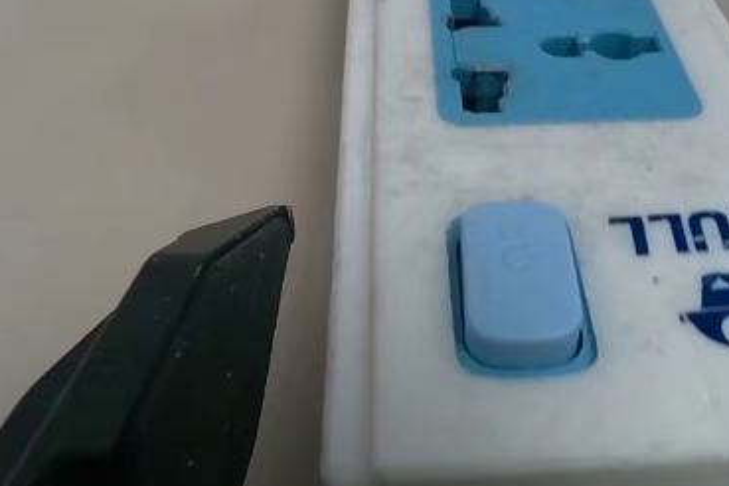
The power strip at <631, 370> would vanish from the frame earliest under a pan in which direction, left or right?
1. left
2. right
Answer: 1. left
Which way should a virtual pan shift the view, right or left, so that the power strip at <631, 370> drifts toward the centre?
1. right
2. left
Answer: 1. right
